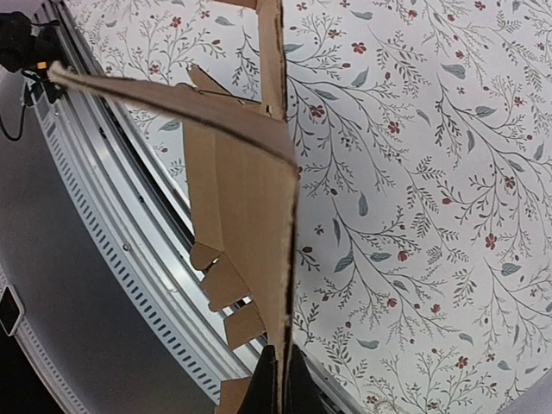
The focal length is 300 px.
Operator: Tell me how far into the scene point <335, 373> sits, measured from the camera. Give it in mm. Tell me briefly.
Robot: 325 millimetres, roughly.
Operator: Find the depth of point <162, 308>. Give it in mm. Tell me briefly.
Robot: Approximately 363 millimetres.
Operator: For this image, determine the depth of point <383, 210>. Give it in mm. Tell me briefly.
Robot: It's roughly 309 millimetres from the lens.
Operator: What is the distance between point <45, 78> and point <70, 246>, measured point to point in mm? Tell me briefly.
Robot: Best guess: 313 millimetres.
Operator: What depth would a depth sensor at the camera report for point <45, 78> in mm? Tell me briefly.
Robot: Roughly 388 millimetres.
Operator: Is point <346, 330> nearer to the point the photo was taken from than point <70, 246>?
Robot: yes
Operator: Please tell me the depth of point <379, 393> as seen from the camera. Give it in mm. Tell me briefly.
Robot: That's 315 millimetres.
